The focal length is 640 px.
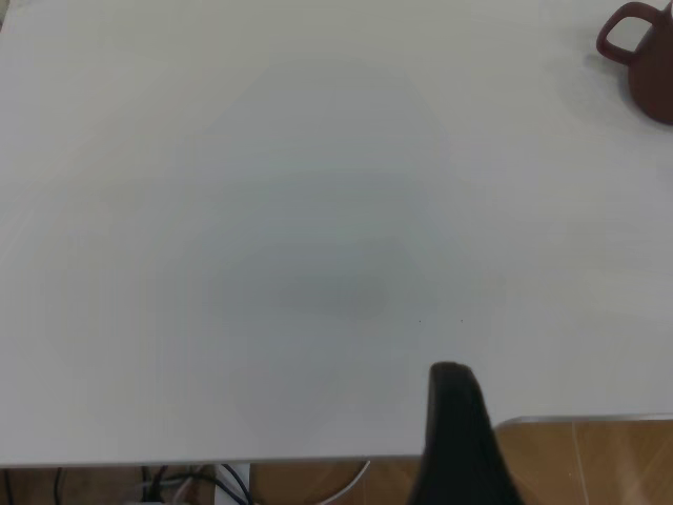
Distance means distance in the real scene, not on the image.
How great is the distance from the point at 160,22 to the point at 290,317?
1.076ft

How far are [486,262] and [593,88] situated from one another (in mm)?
207

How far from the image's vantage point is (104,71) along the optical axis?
59.5 cm

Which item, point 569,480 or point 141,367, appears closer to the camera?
point 141,367

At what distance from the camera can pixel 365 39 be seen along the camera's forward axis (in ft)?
2.013

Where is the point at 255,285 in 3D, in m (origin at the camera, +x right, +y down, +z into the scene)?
(-0.070, 0.020, 0.505)

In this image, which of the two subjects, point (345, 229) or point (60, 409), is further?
point (345, 229)

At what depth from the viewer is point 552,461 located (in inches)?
54.84

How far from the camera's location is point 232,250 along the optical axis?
0.518 metres

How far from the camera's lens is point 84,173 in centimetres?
54.9

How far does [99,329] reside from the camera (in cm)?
49.0

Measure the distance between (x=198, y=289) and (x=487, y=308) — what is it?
0.225 metres

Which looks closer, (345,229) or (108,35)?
(345,229)

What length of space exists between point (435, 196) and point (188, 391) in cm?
25.2

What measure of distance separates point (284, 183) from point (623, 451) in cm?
117.8

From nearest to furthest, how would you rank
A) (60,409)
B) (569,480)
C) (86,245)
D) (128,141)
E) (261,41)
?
(60,409)
(86,245)
(128,141)
(261,41)
(569,480)

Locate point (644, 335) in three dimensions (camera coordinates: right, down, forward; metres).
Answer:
(0.226, 0.057, 0.491)

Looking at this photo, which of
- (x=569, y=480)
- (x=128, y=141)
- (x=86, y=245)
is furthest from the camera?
(x=569, y=480)

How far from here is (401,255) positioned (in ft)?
1.698

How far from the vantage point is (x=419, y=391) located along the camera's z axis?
0.365 ft

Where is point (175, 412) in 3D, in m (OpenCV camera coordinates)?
(-0.121, 0.110, 0.464)

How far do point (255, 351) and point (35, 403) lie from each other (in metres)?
0.159

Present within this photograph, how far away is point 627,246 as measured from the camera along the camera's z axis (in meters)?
0.522
